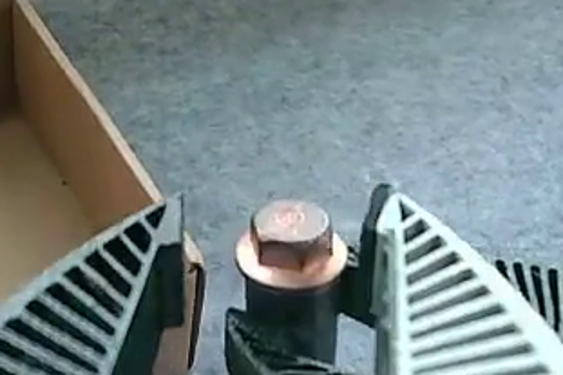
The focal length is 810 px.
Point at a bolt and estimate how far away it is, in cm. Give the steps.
Position in the image: (290, 230)
Edge pixels: (250, 235), (332, 235)
Apparent span = 332 - 250 = 82 px
Actual span ~ 1.4 cm
Distance = focal length * actual span / apparent span = 810 * 1.4 / 82 = 13.8 cm
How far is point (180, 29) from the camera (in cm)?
49.7
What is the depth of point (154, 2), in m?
0.518
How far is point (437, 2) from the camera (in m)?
0.562
